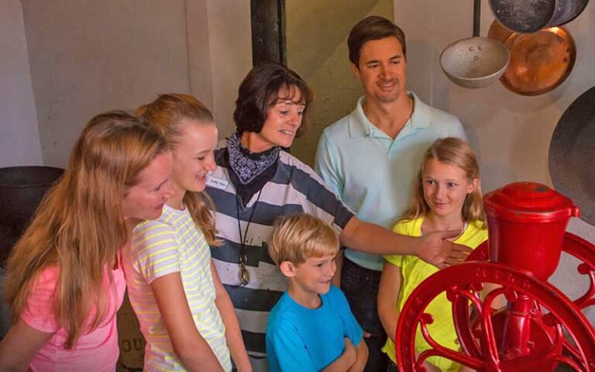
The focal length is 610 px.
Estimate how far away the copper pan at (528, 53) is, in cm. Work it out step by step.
Edges: (487, 36), (572, 36)
Real span ≈ 28.9 cm
Apparent span = 572 − 487 = 85 px
Distance = focal length × real span ÷ apparent span = 610 × 28.9 ÷ 85 = 207.4 cm
